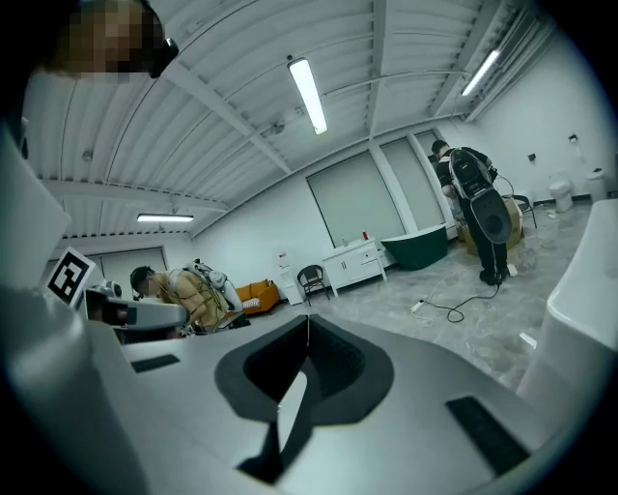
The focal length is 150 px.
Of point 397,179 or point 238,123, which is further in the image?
point 397,179

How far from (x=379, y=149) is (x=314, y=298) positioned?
3.66 metres

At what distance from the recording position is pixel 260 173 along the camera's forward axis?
2.96m

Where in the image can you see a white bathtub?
[583,310]

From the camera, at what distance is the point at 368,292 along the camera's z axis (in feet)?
7.63

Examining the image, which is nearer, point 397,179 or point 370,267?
point 370,267

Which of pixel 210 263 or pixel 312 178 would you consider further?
pixel 210 263

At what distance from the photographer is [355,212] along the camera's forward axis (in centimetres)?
313.9

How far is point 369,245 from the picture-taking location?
2.48 meters

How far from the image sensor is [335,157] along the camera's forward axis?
308.1 centimetres

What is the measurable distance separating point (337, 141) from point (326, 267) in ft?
8.76

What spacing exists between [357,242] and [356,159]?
1952 mm

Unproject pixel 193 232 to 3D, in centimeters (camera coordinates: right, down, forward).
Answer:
(-383.9, -39.0, 407.5)

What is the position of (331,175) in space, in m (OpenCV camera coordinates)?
(0.512, -1.601, 3.187)

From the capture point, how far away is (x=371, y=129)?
237.0 centimetres

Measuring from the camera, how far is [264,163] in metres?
2.69

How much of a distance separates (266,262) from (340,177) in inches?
107.17

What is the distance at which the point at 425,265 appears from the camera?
2.22 m
